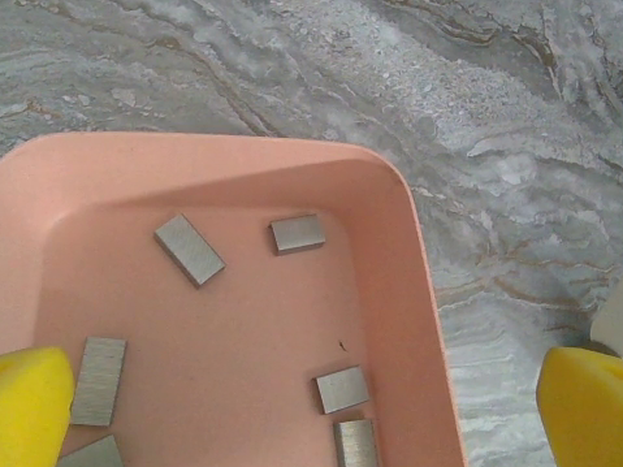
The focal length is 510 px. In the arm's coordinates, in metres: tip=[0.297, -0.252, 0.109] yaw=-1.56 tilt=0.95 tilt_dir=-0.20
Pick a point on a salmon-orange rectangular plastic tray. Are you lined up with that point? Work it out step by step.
Salmon-orange rectangular plastic tray: pixel (220, 419)
Where the gripper would land if lowered straight down: (229, 409)
Offset right in the image ≈ -0.003 m
Offset up in the image ≈ -0.004 m
Image right, in the arm's axes = (cos(yaw), sin(yaw)) = (cos(-1.56), sin(-1.56)) = (0.011, -1.000)
Image up, in the arm's axes = (-sin(yaw), cos(yaw)) = (1.000, 0.011)
Move = offset right × image right + offset up × image up = -0.003 × (0.011, -1.000) + (-0.004) × (1.000, 0.011) = (-0.004, 0.003) m
Goal = tip + move = (0.297, -0.252) + (-0.004, 0.003) = (0.293, -0.249) m
Distance to move = √((-0.004)² + 0.003²) = 0.005 m
Lined up (within 0.02 m)? 0.005 < 0.02, so yes
